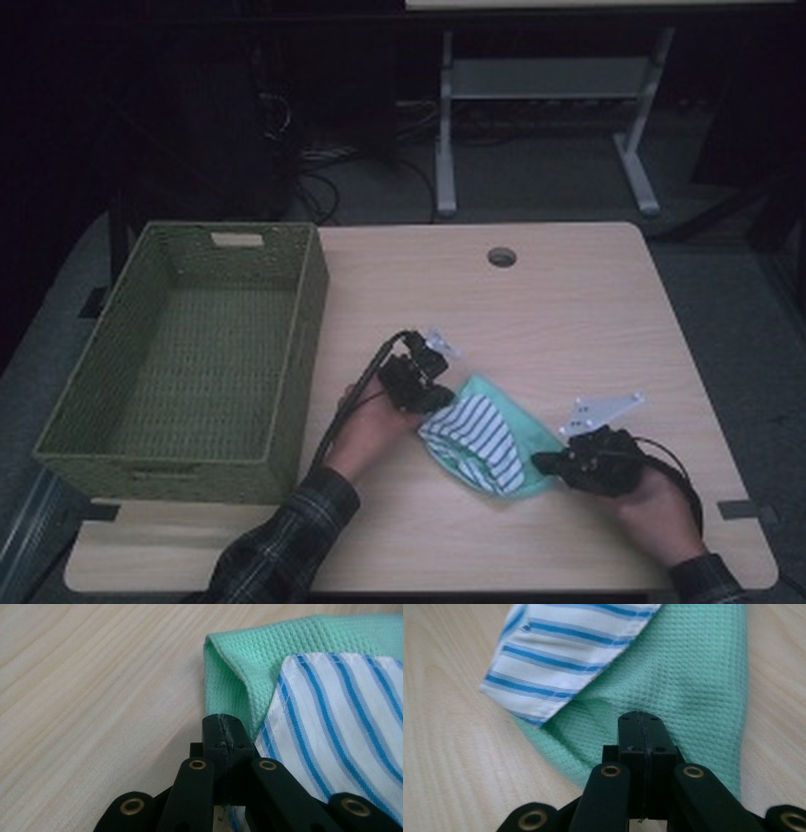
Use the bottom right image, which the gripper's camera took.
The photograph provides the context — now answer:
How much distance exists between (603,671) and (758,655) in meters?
0.085

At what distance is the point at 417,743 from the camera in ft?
0.422

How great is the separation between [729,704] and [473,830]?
120mm

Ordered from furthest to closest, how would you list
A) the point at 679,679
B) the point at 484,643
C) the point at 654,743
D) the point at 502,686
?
the point at 484,643 → the point at 502,686 → the point at 679,679 → the point at 654,743

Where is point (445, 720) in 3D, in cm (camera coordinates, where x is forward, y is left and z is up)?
(13.2, 8.5, -0.1)

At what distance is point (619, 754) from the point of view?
74 mm

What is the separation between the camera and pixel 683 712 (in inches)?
3.76

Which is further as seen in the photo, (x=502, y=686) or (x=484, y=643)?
(x=484, y=643)

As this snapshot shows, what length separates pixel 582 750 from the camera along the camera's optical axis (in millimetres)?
97

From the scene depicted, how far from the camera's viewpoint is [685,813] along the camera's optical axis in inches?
2.30

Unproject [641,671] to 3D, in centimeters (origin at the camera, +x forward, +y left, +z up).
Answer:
(10.2, -1.6, 2.0)

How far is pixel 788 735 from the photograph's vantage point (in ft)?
0.364

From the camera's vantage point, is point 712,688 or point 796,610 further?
point 796,610

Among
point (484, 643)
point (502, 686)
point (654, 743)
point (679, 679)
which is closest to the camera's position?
point (654, 743)

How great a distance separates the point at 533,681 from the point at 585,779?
59 mm

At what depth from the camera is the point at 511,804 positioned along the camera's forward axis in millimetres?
112

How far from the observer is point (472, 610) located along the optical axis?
16.2cm

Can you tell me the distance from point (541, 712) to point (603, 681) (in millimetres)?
35

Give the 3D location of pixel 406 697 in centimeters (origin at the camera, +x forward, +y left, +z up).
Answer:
(14.1, 11.2, 1.2)

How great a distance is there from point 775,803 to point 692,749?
0.157 feet

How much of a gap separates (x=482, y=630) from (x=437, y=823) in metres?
0.111

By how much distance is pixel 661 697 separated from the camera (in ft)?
0.325

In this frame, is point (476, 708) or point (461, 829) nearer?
point (461, 829)
